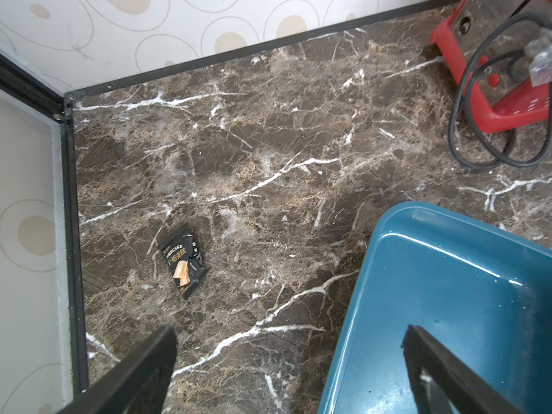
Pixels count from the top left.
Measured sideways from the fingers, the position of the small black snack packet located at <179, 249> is 14.4 cm left.
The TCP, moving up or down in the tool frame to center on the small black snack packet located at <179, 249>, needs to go 9.5 cm down.
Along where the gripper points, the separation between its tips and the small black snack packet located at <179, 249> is 18.4 cm.
